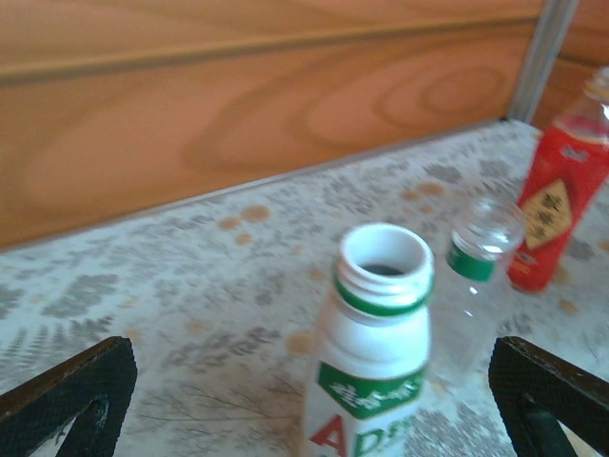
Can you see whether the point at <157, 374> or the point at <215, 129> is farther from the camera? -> the point at <215, 129>
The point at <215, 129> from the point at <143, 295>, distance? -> 258 mm
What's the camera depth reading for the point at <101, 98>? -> 442 mm
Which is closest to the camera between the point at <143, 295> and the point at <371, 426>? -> the point at <371, 426>
